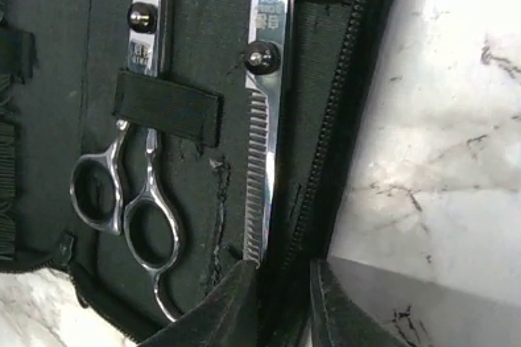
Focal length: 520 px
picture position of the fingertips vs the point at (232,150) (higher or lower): lower
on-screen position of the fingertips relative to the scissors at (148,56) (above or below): below
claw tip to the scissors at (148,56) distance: 77 mm
